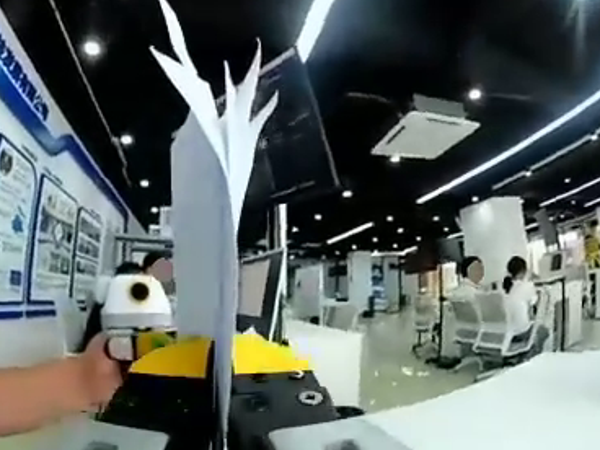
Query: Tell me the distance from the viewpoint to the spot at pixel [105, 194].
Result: 4084 millimeters
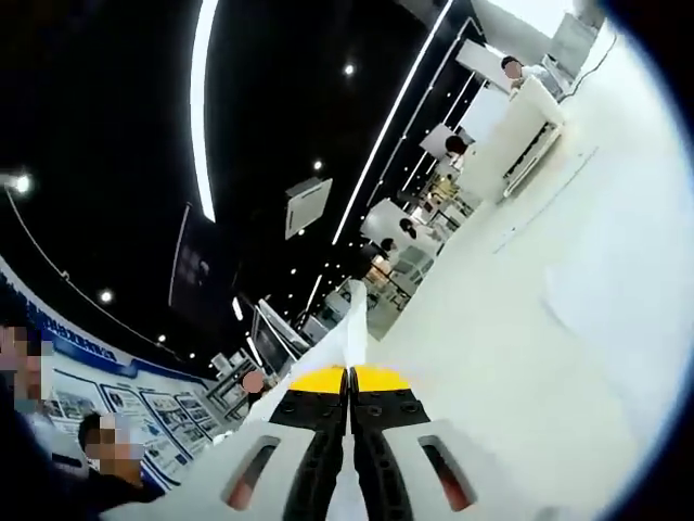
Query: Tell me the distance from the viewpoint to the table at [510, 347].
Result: 155 millimeters
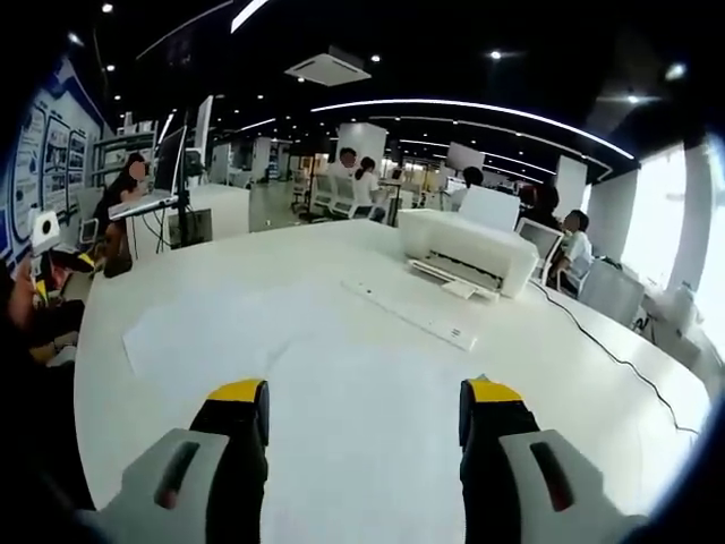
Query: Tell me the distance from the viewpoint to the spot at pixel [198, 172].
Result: 2275 millimeters
